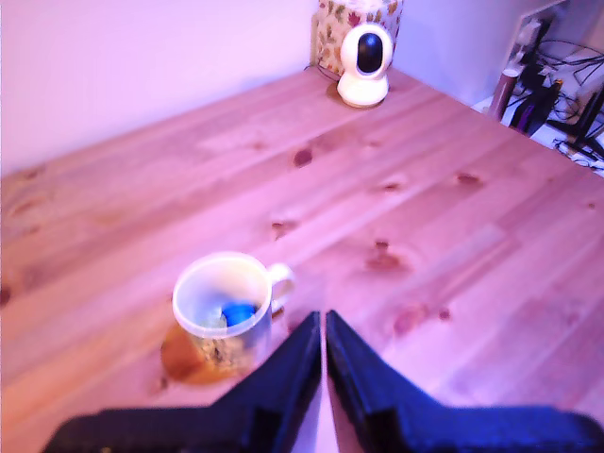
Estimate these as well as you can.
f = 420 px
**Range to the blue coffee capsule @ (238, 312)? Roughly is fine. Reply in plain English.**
Its depth is about 40 cm.

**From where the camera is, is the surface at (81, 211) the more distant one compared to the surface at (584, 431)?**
yep

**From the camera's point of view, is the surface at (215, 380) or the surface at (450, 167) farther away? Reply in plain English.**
Looks like the surface at (450, 167).

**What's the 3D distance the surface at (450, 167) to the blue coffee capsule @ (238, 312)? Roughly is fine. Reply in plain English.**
38 cm or so.

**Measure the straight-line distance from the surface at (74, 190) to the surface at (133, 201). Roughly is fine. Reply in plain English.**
It's about 9 cm.

